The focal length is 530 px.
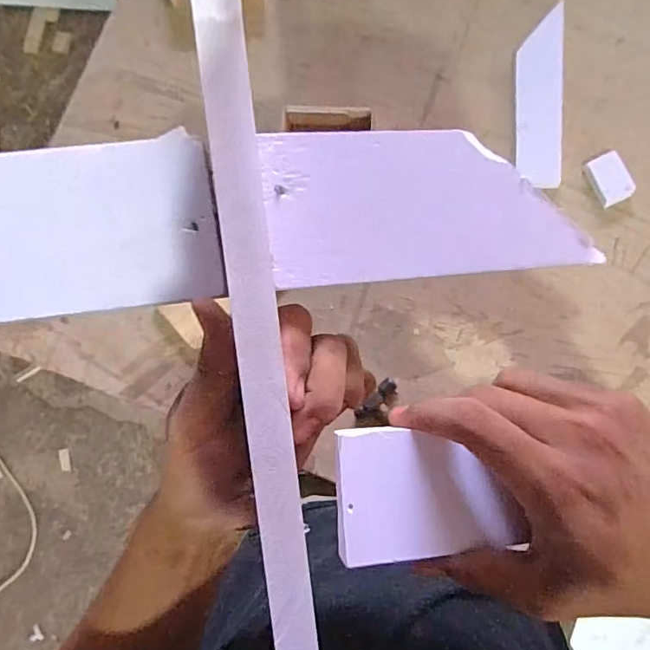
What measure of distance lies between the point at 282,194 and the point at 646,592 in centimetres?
24.1

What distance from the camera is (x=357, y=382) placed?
0.903ft

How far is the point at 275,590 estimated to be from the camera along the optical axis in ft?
0.71

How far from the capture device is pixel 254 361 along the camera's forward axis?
0.709ft

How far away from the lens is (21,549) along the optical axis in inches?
56.85

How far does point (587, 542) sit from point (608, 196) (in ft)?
1.92

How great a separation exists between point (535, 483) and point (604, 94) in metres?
0.68

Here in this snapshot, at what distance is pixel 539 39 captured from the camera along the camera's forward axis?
0.71 m

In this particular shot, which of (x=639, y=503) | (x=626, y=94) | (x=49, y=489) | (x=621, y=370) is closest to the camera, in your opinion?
(x=639, y=503)

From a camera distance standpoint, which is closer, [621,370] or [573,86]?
[621,370]

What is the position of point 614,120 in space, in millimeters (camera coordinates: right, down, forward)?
(386, -269, 695)

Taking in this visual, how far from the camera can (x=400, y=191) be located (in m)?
0.26

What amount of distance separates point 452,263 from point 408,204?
3.6 cm

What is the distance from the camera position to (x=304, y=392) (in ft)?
0.82

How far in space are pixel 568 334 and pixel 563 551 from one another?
491 mm

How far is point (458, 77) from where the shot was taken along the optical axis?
71.9 cm

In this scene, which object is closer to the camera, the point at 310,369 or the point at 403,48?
the point at 310,369

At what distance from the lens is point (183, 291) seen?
24.3cm

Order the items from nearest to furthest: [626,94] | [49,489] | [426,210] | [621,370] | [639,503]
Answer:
[639,503], [426,210], [621,370], [626,94], [49,489]

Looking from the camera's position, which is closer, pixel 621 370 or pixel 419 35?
pixel 621 370

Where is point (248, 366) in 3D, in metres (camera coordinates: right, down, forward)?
(-0.030, 0.017, 0.215)

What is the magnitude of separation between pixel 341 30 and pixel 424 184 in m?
0.59

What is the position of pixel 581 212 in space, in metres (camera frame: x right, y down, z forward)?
(0.331, -0.142, 0.664)
